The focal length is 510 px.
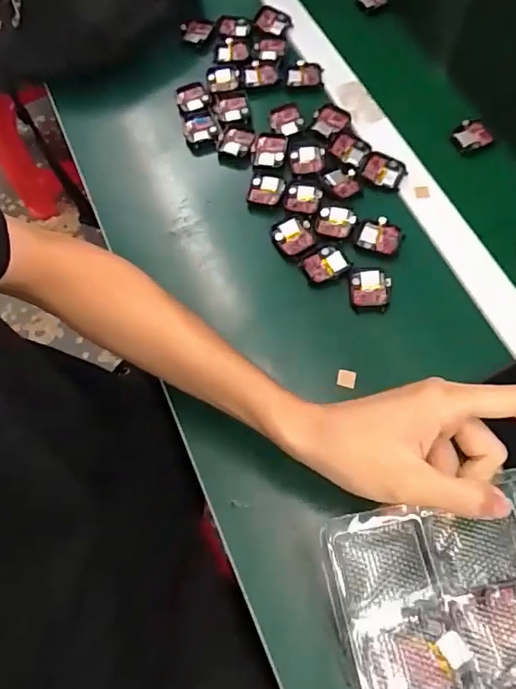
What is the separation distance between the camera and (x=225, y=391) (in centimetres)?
36.7

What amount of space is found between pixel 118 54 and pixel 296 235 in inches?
13.25

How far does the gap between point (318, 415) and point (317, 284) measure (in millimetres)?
196

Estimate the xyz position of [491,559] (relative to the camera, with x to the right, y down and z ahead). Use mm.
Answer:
(140, 128, 307)

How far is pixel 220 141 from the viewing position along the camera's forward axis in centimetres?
57.0

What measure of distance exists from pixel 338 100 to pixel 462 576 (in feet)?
1.668

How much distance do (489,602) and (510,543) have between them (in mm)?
36

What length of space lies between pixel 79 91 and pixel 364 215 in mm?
391

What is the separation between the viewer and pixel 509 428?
315 millimetres

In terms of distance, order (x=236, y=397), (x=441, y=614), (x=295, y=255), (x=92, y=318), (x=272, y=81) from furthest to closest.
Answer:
(x=272, y=81) → (x=295, y=255) → (x=92, y=318) → (x=236, y=397) → (x=441, y=614)

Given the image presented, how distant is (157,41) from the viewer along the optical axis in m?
0.635

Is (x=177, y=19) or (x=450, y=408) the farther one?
(x=177, y=19)

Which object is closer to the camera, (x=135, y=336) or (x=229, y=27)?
(x=135, y=336)

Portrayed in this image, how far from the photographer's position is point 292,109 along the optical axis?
580 mm

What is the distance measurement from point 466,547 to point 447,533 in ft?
0.042

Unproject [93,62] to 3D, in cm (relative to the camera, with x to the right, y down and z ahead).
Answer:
(-20.1, -34.4, 62.8)

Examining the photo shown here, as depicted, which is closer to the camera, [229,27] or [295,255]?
[295,255]

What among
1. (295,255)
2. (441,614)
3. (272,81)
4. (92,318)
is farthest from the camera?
(272,81)

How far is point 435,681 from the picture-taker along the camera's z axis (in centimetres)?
28.9

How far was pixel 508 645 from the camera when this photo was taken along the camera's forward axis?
29.1 centimetres

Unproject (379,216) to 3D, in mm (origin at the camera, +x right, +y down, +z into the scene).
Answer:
(123, -129, 519)

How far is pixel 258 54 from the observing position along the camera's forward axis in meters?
0.626

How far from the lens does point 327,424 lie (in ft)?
1.096
